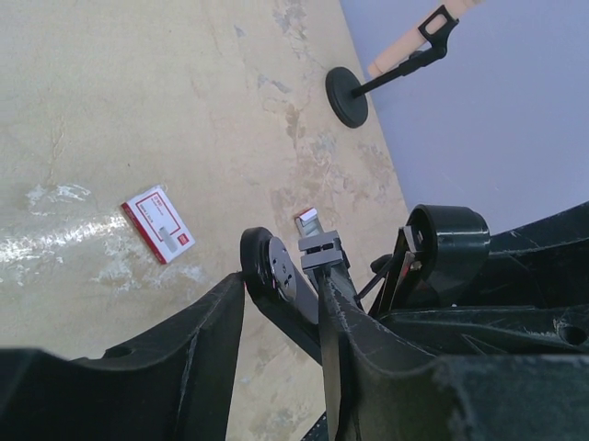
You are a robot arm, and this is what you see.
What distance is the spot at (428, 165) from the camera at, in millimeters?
754

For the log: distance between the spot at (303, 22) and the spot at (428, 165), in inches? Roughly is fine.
15

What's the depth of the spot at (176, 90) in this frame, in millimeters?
398

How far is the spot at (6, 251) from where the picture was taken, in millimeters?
261

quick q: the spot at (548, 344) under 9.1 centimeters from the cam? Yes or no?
No.

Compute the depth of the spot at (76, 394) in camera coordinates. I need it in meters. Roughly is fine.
0.04

